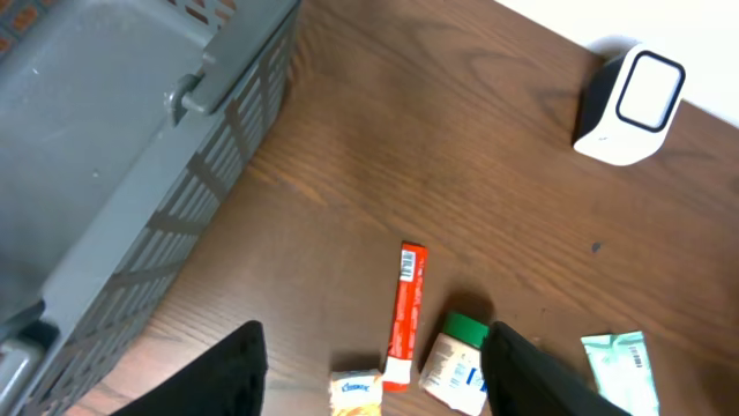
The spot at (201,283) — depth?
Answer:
around 0.383m
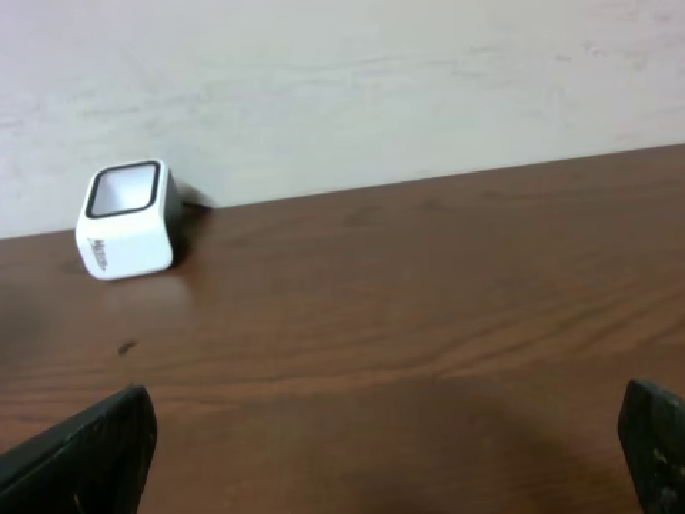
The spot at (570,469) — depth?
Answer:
around 0.242m
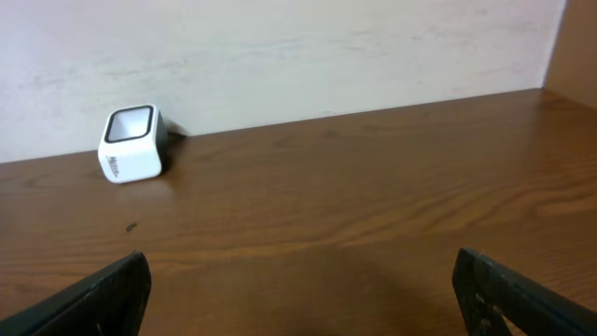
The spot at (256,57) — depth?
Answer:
around 0.544m
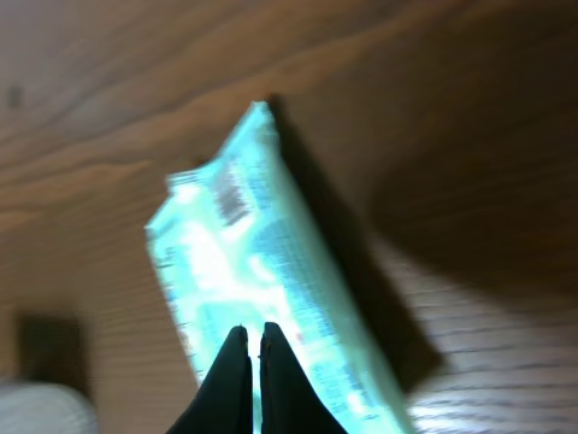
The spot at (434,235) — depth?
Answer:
around 0.135m
